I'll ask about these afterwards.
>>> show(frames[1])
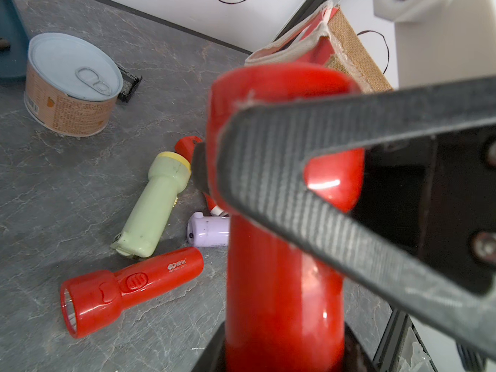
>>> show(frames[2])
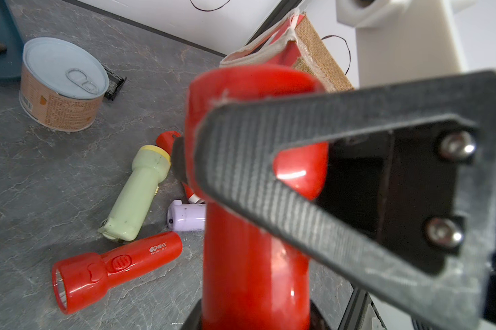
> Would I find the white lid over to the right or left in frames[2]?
left
